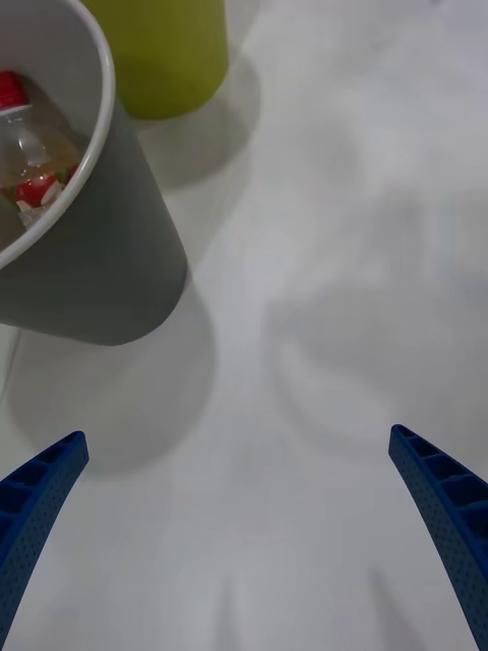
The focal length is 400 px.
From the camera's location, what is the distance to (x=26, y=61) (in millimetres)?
270

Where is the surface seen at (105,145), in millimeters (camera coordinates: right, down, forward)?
(-66, -87, 191)

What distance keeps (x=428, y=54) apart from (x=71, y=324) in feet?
1.542

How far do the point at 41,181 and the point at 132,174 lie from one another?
109 mm

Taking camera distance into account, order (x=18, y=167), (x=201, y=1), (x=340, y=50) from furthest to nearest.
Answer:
(x=340, y=50)
(x=201, y=1)
(x=18, y=167)

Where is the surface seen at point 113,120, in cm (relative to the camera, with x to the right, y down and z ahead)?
(-6.4, -10.3, 19.7)

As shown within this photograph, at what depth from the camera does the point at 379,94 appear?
0.433 metres

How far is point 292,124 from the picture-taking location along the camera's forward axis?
438mm

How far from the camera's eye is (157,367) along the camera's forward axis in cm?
39.3

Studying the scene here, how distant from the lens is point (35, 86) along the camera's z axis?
0.932 ft

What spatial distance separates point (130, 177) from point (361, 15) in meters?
0.413

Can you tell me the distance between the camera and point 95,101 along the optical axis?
0.860 feet

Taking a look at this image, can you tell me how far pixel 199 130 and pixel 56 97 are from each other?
7.72 inches

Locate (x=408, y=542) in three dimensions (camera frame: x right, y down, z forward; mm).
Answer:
(139, 180, 332)

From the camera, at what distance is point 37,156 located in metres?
0.292

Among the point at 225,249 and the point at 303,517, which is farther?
the point at 225,249

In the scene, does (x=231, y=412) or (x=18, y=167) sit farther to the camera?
(x=231, y=412)

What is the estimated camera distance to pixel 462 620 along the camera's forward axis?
31.6cm

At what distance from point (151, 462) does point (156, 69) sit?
15.34 inches

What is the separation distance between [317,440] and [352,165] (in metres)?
0.283

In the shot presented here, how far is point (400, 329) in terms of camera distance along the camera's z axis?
373mm

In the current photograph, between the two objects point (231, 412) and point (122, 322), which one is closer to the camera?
point (122, 322)

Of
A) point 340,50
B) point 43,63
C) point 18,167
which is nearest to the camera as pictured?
point 43,63
